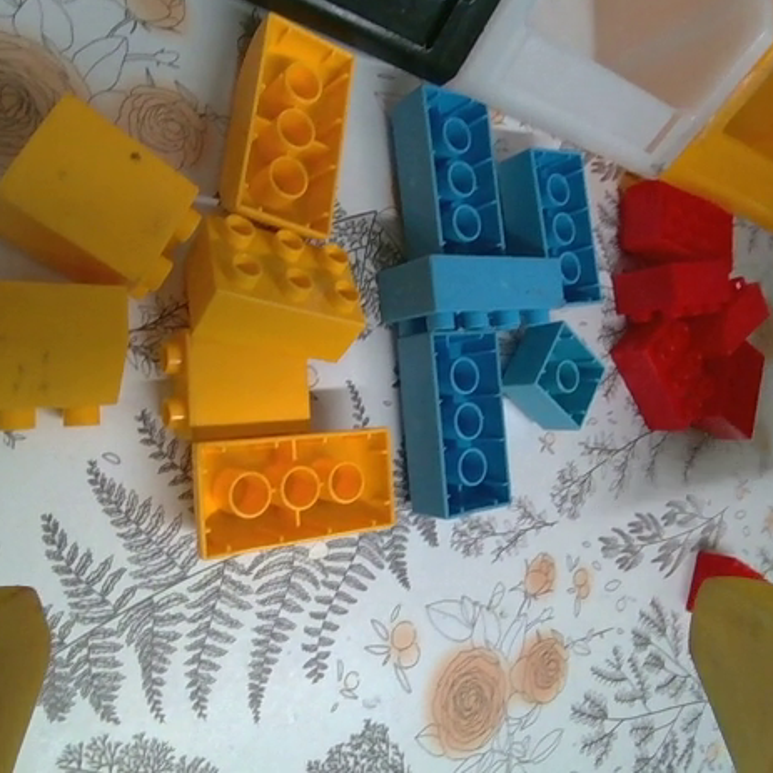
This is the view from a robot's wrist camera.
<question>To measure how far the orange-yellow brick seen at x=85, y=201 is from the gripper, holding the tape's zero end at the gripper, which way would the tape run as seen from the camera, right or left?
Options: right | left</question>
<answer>left</answer>
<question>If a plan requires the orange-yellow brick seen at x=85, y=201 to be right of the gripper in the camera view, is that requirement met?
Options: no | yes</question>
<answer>no</answer>
